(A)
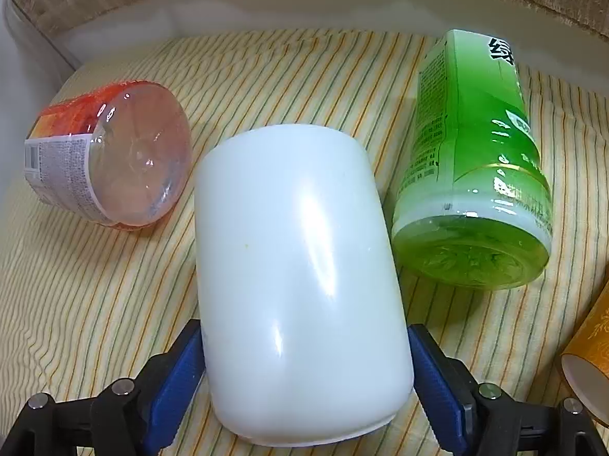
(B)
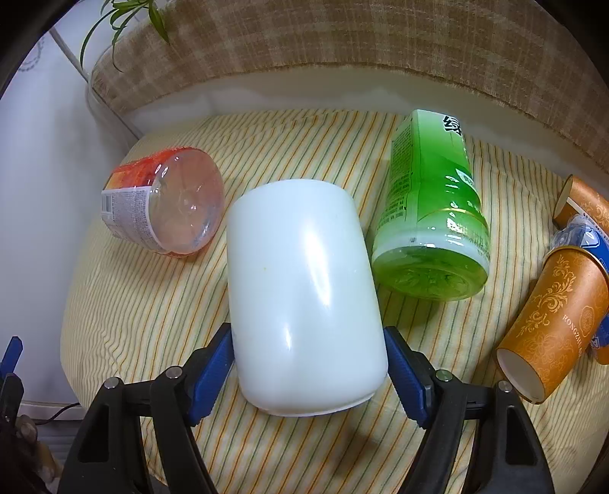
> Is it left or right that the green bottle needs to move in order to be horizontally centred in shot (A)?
left
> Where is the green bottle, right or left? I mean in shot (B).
right
